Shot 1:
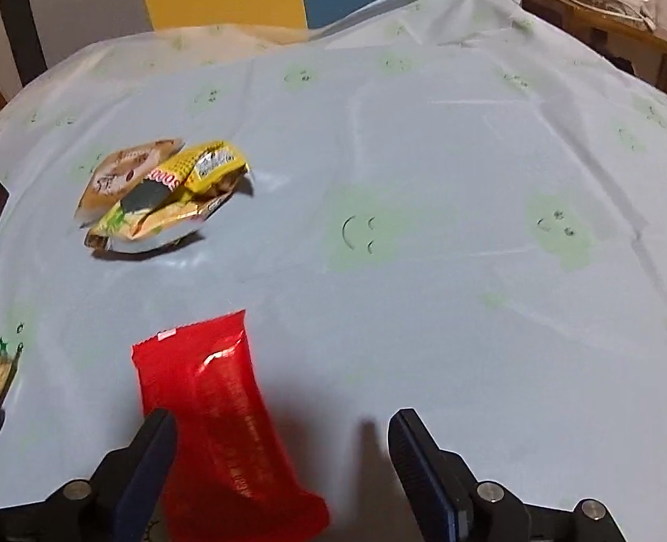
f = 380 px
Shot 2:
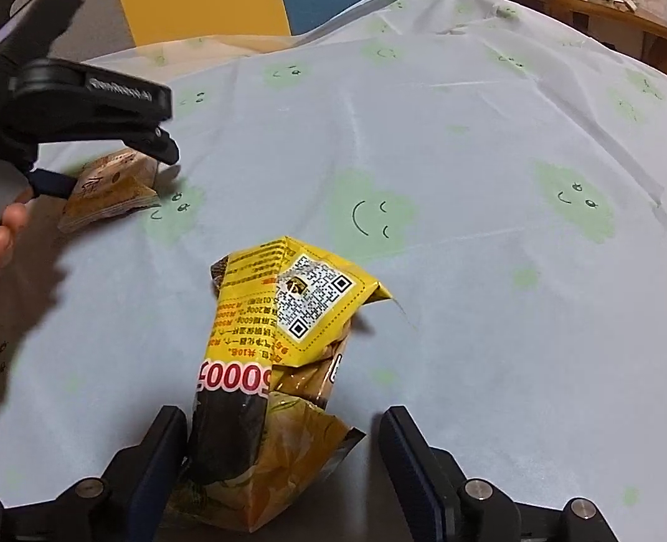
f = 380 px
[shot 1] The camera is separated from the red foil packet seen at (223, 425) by 14 cm.
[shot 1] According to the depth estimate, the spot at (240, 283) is 19 cm from the camera.
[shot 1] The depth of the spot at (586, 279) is 18 cm.
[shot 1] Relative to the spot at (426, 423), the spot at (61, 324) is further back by 4 cm.
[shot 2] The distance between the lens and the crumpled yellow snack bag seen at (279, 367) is 11 cm.
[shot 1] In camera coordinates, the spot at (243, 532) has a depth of 11 cm.
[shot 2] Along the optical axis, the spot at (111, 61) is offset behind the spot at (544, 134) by 48 cm.
